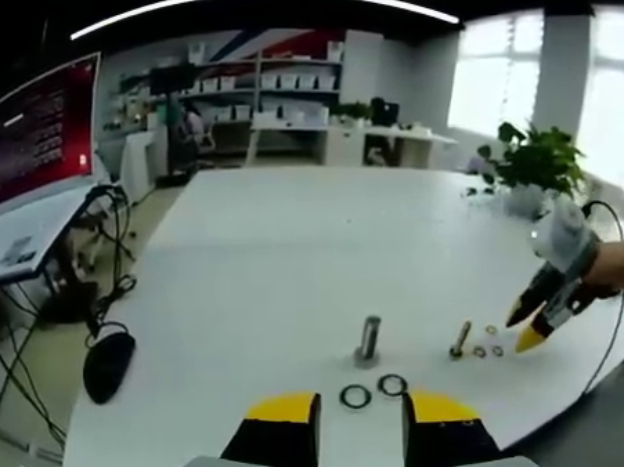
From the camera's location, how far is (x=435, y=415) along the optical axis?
76mm

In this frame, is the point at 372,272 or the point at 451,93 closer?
the point at 372,272

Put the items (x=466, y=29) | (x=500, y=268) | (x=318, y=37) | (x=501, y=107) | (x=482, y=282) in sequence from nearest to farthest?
(x=482, y=282) → (x=500, y=268) → (x=501, y=107) → (x=466, y=29) → (x=318, y=37)

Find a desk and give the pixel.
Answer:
(18,238)

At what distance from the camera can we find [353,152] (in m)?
3.097

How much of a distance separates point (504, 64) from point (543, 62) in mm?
684

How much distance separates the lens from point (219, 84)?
15.624ft

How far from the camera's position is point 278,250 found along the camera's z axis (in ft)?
1.913

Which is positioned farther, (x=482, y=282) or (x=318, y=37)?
(x=318, y=37)

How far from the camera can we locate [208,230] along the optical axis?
66.7 cm

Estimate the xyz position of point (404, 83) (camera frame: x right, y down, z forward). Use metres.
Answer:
(1.733, -3.078, 5.170)

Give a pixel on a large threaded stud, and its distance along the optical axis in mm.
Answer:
(367, 339), 318 mm

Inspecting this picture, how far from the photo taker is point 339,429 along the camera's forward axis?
0.821 ft

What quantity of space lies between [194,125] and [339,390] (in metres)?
4.536

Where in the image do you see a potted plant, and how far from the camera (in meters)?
(536,155), 0.767 meters

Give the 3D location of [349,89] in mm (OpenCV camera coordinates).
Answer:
(610, -2740, 5048)

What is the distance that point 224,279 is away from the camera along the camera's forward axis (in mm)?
491

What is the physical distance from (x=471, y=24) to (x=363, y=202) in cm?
449.5

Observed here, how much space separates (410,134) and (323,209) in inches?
117.82

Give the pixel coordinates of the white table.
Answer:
[296, 245]

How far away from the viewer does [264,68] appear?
477.0 centimetres

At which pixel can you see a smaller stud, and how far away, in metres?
[460, 339], 0.319 metres
